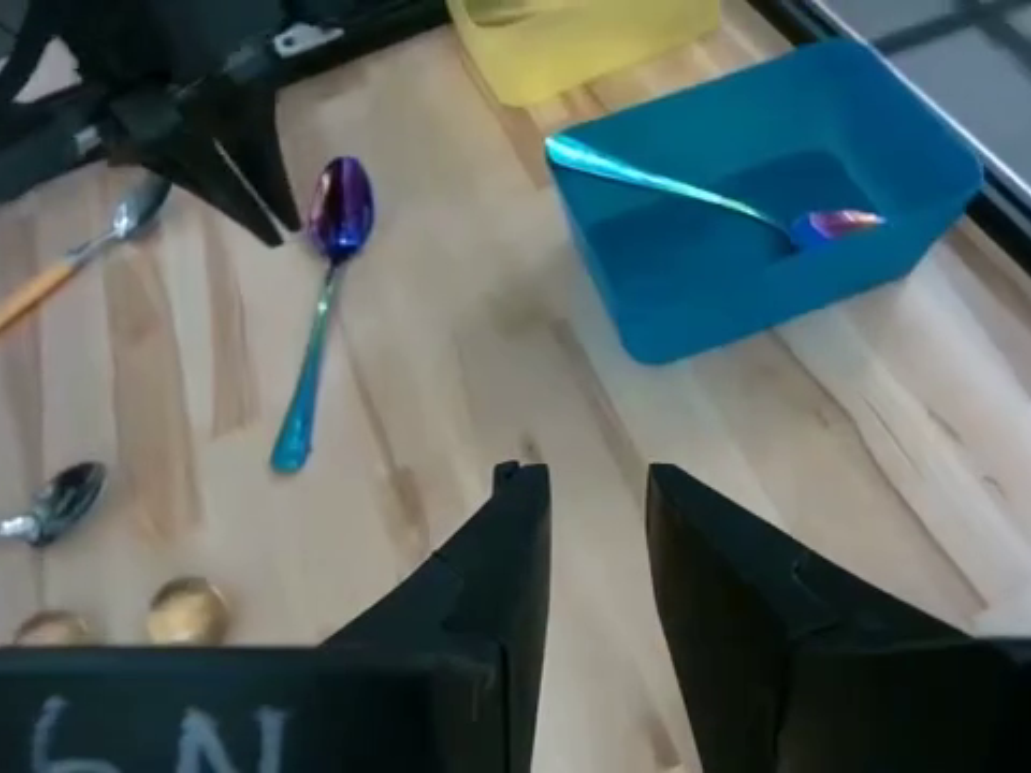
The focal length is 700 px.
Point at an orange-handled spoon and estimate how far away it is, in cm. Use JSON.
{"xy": [142, 202], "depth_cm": 48.5}
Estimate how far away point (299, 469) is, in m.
0.369
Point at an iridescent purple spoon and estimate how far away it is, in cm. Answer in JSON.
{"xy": [342, 205], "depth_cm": 42.7}
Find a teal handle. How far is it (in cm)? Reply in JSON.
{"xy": [299, 419], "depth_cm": 38.1}
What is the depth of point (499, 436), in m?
0.362
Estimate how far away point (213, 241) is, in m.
0.463
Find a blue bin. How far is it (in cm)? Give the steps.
Location: (804, 136)
Endpoints: (732, 74), (814, 307)
Size in the image = √((814 − 732)² + (307 − 74)²) = 247 px
True size ≈ 13.5 cm
Depth = focal length × true size ÷ size in the image = 700 × 13.5 ÷ 247 = 38.3 cm
